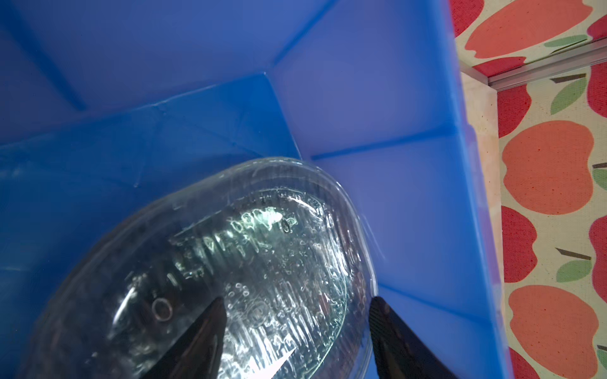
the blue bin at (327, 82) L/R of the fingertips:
Right
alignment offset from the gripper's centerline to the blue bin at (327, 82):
0.016 meters to the right and 0.083 meters up
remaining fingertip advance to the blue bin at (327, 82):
0.054 meters
